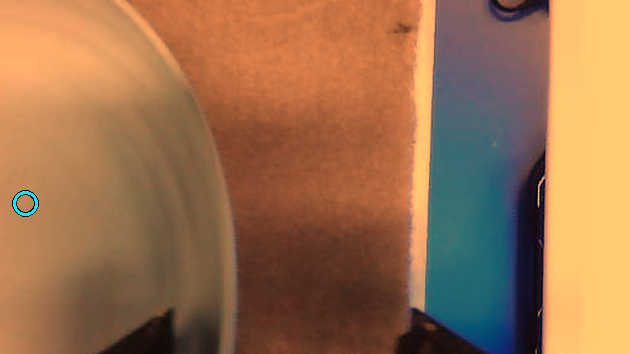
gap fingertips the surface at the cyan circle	87 mm
